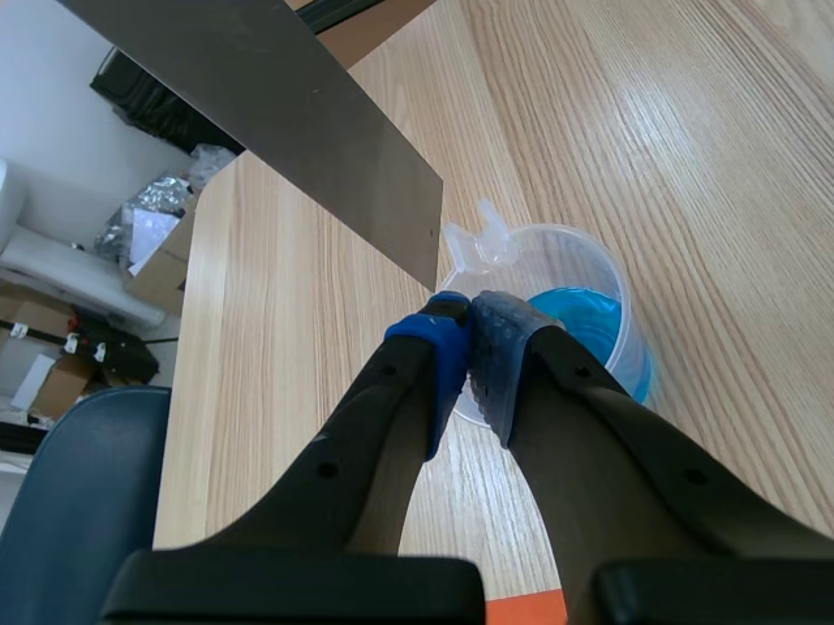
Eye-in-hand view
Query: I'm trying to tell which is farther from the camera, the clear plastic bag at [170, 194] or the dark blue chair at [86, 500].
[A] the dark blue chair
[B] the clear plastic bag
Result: [B]
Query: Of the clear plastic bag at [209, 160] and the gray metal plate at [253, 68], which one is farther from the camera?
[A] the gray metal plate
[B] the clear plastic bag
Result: [B]
